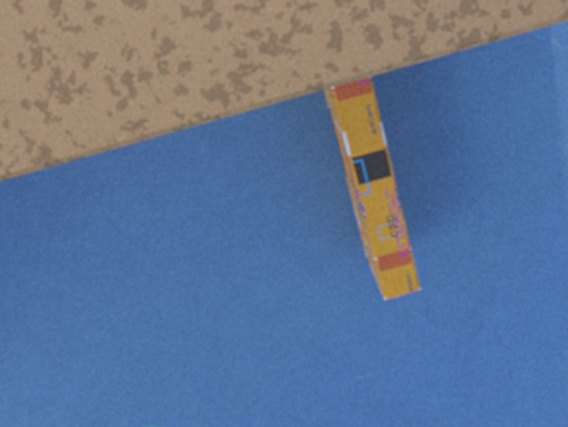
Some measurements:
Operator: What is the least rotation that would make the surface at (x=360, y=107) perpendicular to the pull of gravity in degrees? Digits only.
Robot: 0
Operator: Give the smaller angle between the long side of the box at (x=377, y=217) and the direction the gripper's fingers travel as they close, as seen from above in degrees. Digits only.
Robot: 75
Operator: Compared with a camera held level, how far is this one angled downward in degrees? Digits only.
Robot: 69
